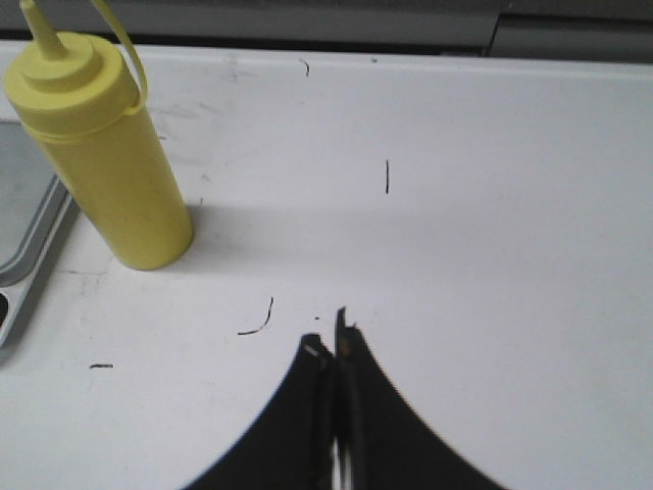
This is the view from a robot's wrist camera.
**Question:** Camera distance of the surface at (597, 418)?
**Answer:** Around 317 mm

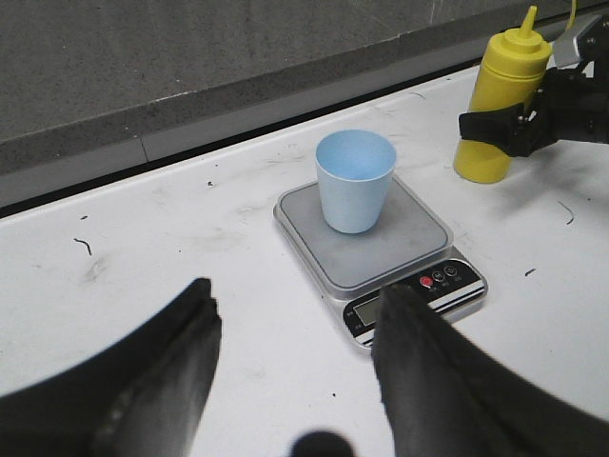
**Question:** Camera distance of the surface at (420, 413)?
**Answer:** Around 92 mm

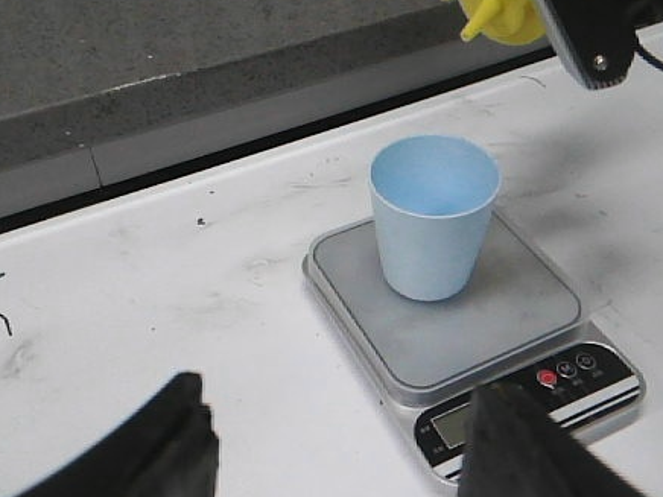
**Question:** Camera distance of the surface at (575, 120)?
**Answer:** Around 662 mm

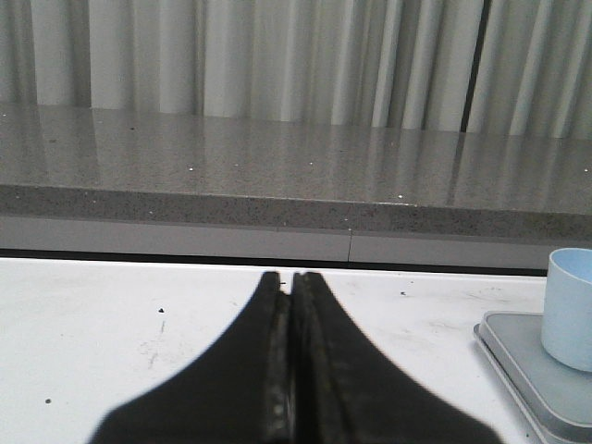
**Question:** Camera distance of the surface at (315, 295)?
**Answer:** Around 106 mm

